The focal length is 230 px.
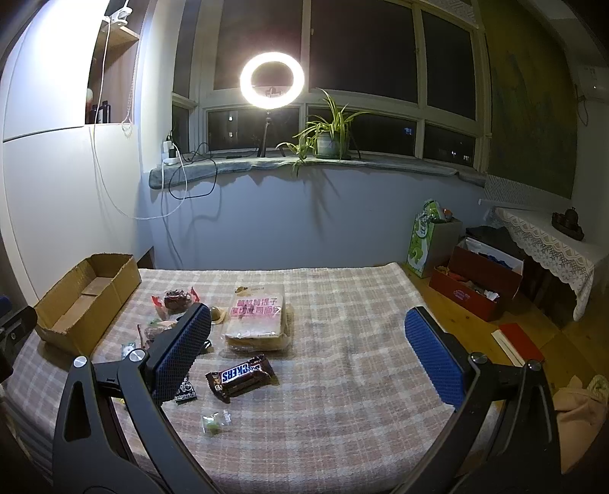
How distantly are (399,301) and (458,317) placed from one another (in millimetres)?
476

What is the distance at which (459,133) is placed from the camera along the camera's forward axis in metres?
1.51

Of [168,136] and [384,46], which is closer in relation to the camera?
[168,136]

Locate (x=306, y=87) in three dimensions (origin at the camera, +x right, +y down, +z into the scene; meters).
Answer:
(0.003, -1.007, 1.319)

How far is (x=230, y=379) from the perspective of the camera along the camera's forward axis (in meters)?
0.23

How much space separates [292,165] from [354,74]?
1.09 metres

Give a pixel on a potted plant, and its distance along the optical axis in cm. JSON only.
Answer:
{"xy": [327, 137], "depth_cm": 78.3}

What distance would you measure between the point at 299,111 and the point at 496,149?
1.68 meters

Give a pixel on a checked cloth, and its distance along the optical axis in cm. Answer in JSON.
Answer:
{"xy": [362, 342], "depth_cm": 31.2}

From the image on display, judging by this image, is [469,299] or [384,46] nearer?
[469,299]

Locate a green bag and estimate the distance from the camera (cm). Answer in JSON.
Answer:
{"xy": [433, 210], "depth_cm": 82.9}

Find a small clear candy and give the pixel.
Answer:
[214, 418]

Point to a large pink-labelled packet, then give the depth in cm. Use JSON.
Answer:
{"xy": [259, 315], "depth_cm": 31.8}

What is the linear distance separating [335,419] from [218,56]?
1849 millimetres

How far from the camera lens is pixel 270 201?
85.2 cm

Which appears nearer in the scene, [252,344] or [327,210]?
[252,344]

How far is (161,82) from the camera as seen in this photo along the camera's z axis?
73.5cm

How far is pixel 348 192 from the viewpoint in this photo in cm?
86.6

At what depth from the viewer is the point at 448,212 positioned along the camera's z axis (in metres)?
0.86

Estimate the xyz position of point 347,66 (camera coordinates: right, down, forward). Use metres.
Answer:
(0.285, -1.206, 1.283)

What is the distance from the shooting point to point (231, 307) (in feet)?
1.09

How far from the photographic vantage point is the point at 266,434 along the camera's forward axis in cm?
18.1
